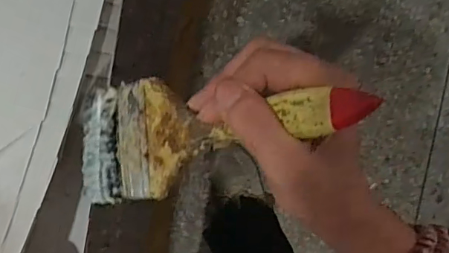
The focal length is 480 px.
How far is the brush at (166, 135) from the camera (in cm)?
26.4
